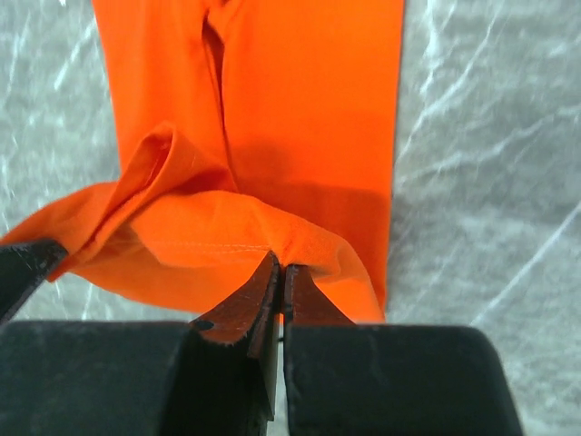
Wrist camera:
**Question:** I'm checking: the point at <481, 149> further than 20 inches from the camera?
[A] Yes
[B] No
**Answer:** [B]

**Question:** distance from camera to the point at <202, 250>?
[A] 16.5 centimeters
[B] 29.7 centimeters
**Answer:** [A]

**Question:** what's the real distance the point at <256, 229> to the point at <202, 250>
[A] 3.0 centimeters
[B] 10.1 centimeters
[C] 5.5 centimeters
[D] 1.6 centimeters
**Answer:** [A]

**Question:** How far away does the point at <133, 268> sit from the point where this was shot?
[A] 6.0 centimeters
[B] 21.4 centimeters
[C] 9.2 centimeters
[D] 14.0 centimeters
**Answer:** [B]

